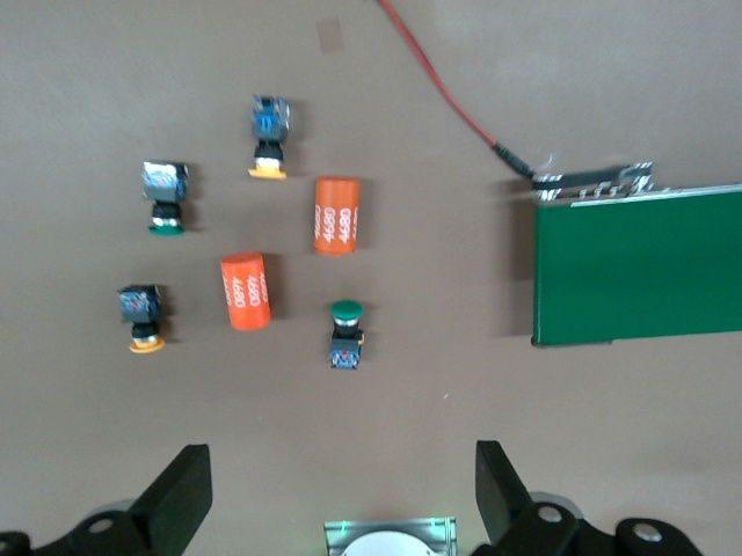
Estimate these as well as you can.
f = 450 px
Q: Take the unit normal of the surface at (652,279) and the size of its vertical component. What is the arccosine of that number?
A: 2°
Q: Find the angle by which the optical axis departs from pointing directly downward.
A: 20°
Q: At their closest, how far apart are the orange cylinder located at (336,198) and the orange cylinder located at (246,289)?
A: 6 cm
